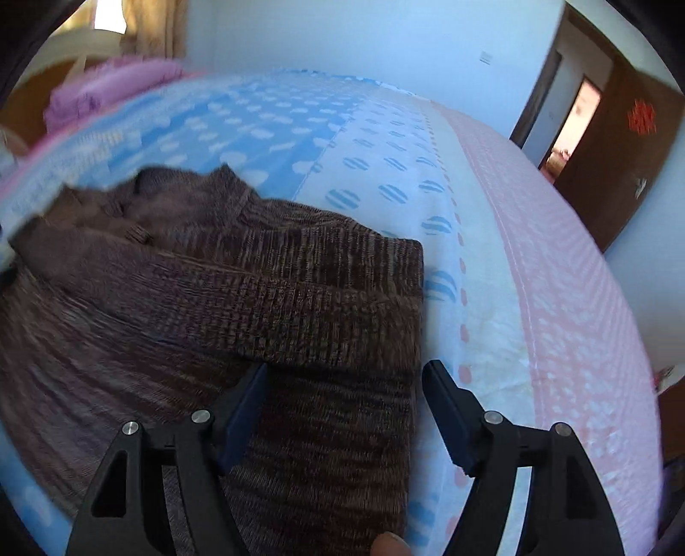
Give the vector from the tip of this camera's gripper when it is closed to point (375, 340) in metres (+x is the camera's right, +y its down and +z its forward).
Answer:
(0.014, -0.014, 0.003)

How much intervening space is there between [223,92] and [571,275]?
79.1 centimetres

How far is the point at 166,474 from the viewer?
0.253 feet

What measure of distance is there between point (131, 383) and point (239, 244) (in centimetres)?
10.7

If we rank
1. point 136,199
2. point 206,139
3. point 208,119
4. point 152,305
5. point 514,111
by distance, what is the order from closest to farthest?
1. point 152,305
2. point 136,199
3. point 206,139
4. point 208,119
5. point 514,111

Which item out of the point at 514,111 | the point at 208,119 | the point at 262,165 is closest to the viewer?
the point at 262,165

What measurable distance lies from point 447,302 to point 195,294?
161mm

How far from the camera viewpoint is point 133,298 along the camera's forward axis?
12.2cm

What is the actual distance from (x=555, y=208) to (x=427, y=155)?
33.7 centimetres

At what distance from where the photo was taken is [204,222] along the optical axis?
0.540 ft

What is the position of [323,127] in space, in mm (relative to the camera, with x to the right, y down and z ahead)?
(-34, -248, 331)

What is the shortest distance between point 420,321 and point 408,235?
0.090 metres

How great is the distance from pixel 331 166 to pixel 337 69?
1.869 meters

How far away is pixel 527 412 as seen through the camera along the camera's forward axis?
13.9 cm

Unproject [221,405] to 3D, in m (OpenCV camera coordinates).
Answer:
(-0.043, 0.038, 0.077)

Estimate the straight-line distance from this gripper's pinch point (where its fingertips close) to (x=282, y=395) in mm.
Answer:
36

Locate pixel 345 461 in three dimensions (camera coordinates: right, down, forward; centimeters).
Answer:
(0.0, 7.3, 9.9)

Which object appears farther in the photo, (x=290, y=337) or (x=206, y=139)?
(x=206, y=139)

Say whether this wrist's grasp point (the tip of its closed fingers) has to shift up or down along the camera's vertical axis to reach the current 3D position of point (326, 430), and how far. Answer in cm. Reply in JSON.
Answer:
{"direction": "down", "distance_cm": 2.4}

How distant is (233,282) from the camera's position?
139mm

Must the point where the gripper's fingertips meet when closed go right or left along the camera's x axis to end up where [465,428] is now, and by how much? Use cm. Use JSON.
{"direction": "right", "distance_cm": 3.7}

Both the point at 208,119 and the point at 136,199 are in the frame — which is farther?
the point at 208,119

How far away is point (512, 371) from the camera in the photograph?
15.8 cm

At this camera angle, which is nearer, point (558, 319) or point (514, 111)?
point (558, 319)

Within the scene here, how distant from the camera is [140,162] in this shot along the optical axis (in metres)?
0.232

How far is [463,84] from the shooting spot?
130.2 centimetres

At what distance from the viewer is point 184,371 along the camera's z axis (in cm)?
10.8
